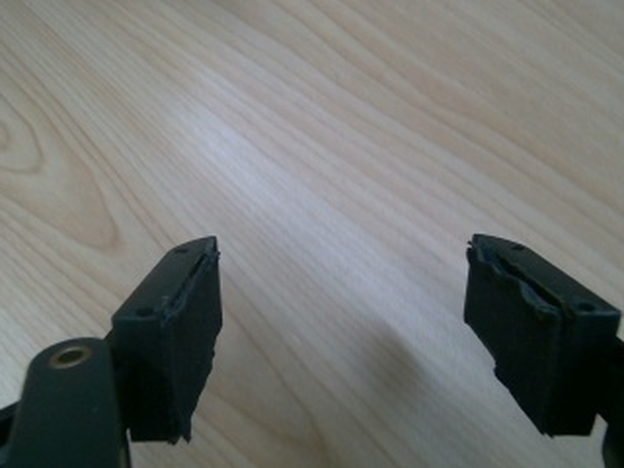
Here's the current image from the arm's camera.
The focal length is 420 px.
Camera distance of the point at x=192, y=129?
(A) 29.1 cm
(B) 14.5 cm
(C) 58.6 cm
(B)
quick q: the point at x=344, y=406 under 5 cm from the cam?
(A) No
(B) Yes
(A)
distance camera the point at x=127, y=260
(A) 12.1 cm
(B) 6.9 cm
(A)
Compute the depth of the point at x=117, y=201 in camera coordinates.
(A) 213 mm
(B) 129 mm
(B)
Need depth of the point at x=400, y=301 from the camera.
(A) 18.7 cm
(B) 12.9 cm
(B)
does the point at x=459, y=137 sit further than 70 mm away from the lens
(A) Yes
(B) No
(A)
